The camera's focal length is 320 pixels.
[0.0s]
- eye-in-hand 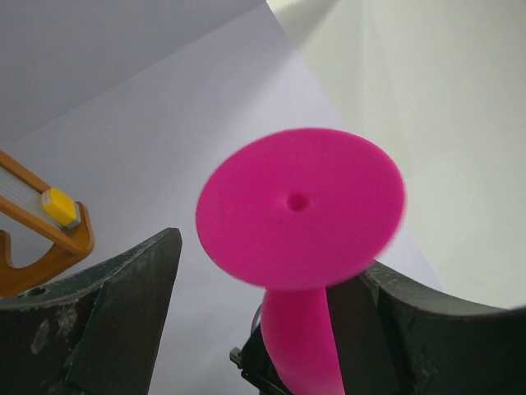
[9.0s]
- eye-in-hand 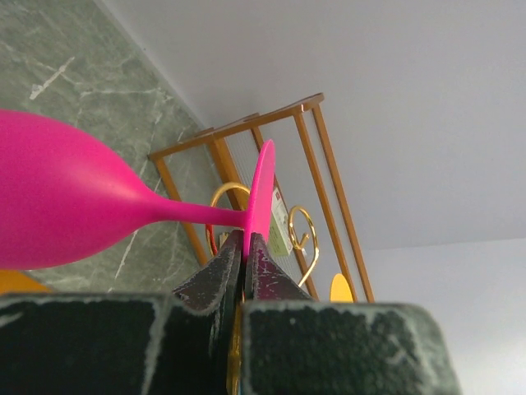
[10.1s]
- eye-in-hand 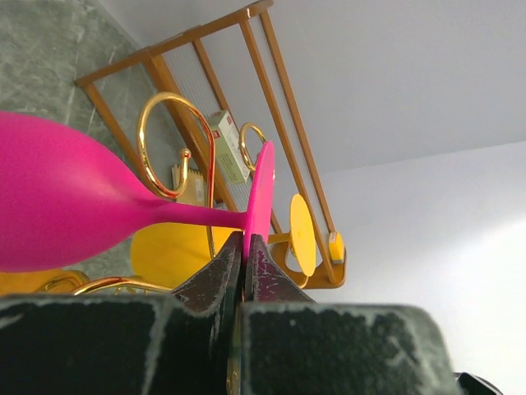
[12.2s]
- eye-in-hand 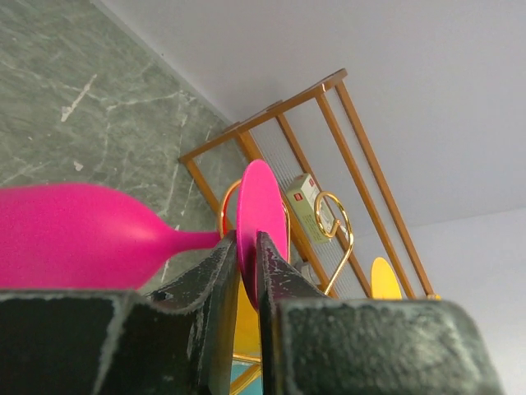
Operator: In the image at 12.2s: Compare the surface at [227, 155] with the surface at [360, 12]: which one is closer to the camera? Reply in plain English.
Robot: Closer: the surface at [360, 12]
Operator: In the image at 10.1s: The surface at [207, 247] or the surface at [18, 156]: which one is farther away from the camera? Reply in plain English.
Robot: I think the surface at [207, 247].
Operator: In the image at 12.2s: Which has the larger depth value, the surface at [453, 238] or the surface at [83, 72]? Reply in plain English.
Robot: The surface at [453, 238] sits farther back.
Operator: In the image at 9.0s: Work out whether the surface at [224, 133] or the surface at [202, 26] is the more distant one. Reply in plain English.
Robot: The surface at [202, 26] is the more distant one.
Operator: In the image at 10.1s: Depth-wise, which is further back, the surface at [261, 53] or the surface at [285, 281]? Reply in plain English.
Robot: The surface at [261, 53] is the farther one.
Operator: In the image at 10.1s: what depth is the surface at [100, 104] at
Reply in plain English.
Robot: 50.1 cm or so.
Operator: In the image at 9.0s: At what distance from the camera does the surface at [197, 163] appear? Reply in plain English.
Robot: Somewhere near 68.6 cm.
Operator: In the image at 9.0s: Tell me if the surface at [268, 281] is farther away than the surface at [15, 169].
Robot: No
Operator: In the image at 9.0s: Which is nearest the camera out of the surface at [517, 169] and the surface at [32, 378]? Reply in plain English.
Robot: the surface at [32, 378]
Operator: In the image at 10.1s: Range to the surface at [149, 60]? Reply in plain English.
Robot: The depth is 42.8 cm.
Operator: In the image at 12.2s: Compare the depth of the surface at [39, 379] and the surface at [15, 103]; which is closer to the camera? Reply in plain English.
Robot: the surface at [39, 379]
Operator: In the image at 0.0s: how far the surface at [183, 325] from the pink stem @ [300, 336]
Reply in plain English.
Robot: Best guess: 61.0 cm.
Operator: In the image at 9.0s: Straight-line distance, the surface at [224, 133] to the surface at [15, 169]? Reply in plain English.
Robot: About 36.8 cm, straight-line.
